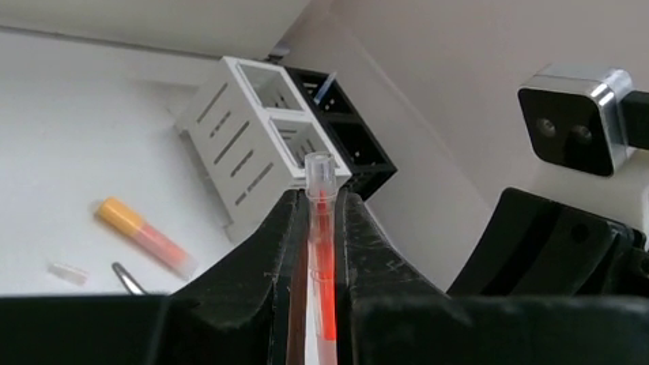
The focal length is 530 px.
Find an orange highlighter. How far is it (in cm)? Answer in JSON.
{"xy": [114, 211], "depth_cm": 53.9}
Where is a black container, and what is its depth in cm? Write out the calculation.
Pixel: (362, 153)
Edge pixels: (300, 70), (379, 189)
Size in pixels = sqrt((379 - 300)^2 + (189 - 70)^2) = 143 px
Real size ≈ 20.4 cm
Depth = focal length * real size / size in pixels = 530 * 20.4 / 143 = 75.6 cm
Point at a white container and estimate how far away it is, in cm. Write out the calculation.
Pixel: (251, 125)
Edge pixels: (203, 163), (308, 107)
Size in pixels = sqrt((308 - 203)^2 + (163 - 107)^2) = 119 px
Real size ≈ 15.0 cm
Depth = focal length * real size / size in pixels = 530 * 15.0 / 119 = 66.8 cm
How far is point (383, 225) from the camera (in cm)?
92.8
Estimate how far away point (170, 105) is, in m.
0.735
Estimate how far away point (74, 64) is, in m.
0.665
